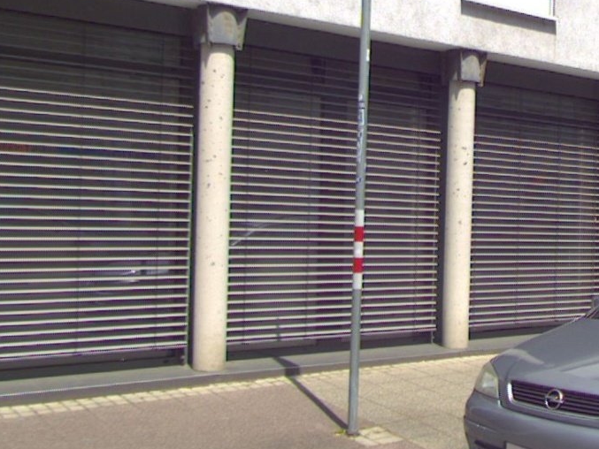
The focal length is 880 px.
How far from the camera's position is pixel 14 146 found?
658 cm

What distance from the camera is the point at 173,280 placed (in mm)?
7045

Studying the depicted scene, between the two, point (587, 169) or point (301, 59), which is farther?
point (587, 169)

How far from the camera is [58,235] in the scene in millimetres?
6662

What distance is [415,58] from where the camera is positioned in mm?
8004

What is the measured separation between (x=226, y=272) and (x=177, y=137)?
1.10 metres

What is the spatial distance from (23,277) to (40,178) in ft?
2.29

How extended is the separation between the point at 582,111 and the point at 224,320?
5066 millimetres

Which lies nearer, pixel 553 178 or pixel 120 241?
pixel 120 241

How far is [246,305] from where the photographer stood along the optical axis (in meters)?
7.34

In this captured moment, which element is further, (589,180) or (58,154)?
(589,180)

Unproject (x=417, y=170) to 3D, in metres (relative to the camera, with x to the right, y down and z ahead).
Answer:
(1.12, -0.49, 8.22)

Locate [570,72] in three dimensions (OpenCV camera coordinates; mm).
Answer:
(2877, -1554, 9019)

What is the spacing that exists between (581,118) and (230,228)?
429 centimetres

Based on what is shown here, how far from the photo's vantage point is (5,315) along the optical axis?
6.61m

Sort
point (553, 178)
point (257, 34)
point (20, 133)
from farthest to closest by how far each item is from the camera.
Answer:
point (553, 178), point (257, 34), point (20, 133)

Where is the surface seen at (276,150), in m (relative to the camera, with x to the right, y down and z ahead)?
(-0.18, -0.60, 7.58)

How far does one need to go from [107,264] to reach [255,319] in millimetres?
1343

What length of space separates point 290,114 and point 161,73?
3.89ft

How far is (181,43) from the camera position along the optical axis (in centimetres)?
700

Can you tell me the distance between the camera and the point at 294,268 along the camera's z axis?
7.71m

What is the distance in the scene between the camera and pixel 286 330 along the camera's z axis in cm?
753

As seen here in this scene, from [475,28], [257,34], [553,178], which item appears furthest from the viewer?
[553,178]
